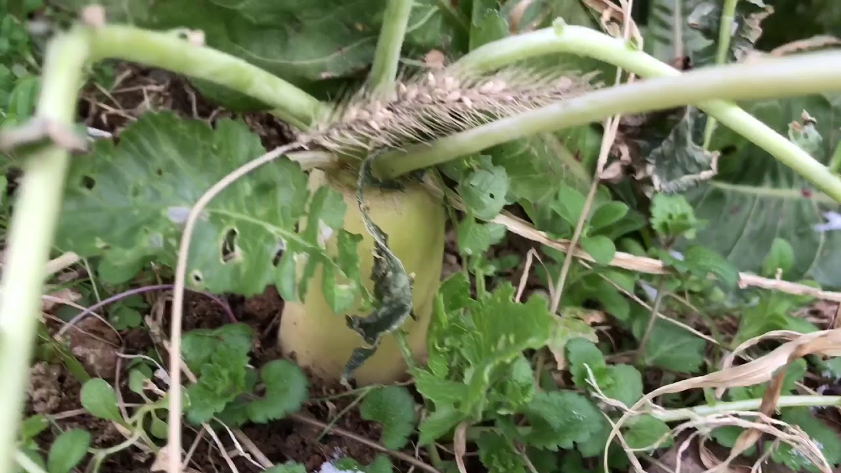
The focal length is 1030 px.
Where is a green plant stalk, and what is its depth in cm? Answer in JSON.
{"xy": [204, 68], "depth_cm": 39.0}
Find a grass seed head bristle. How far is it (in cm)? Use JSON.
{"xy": [438, 106], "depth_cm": 41.4}
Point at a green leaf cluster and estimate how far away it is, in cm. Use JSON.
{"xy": [230, 223], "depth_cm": 41.6}
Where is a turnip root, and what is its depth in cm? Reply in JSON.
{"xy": [407, 244], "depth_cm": 46.3}
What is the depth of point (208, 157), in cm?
41.8
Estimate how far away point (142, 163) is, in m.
0.407
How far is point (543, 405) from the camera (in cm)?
45.2
